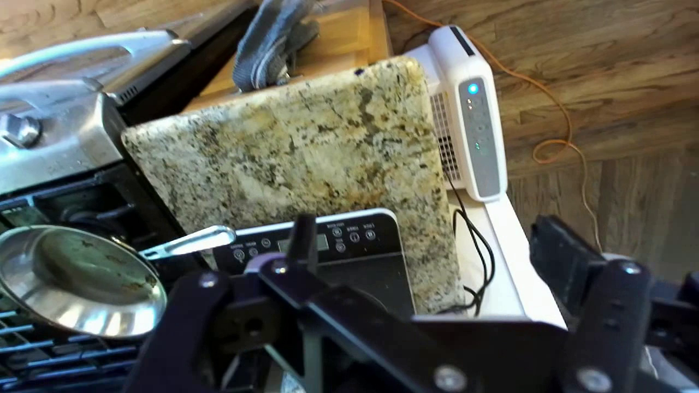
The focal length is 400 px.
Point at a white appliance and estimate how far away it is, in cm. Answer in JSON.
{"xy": [450, 58], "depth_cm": 107.6}
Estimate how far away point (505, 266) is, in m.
1.022
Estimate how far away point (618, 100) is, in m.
1.526
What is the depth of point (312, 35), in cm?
80.9
